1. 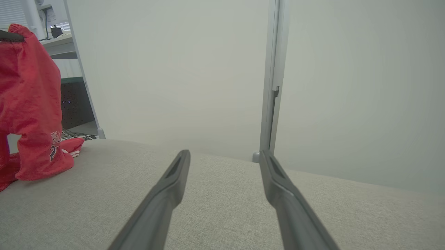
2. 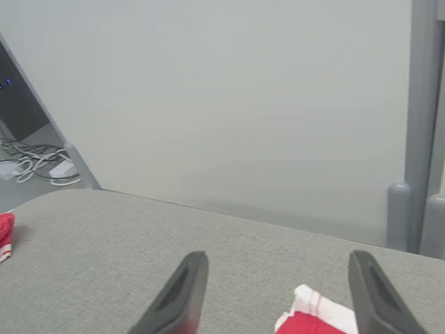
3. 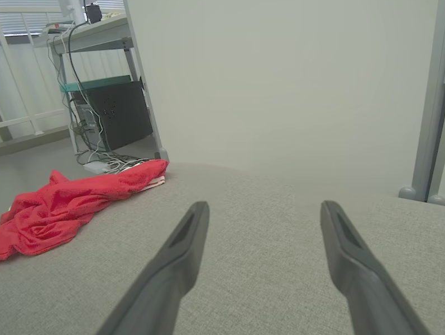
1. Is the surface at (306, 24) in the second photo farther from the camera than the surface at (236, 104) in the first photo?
no
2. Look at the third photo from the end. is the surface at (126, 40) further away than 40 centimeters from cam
yes
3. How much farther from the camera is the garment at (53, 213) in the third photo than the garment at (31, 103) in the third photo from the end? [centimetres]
14.5 centimeters
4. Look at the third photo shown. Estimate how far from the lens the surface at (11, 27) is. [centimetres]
236.7 centimeters
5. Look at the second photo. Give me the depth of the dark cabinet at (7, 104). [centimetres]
187.8 centimeters
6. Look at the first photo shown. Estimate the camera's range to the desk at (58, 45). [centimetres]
103.2 centimeters
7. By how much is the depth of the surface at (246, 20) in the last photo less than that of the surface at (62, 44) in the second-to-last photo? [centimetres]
12.0 centimeters
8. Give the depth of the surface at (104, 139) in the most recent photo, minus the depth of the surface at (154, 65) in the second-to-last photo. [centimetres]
118.5 centimeters
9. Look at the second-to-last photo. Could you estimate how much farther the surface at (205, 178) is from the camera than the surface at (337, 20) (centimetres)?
38.2 centimeters
